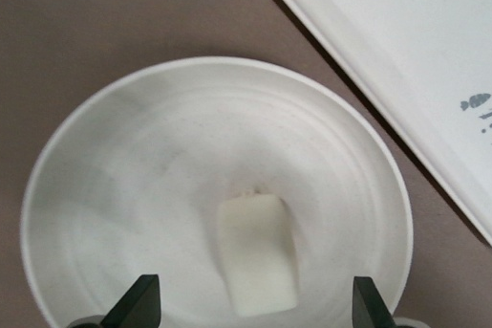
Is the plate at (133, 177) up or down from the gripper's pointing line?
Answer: It's up.
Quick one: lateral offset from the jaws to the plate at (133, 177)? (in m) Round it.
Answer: I'd say 0.07 meters to the left.
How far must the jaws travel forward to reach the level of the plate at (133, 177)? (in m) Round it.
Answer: 0.04 meters from the fingertips.
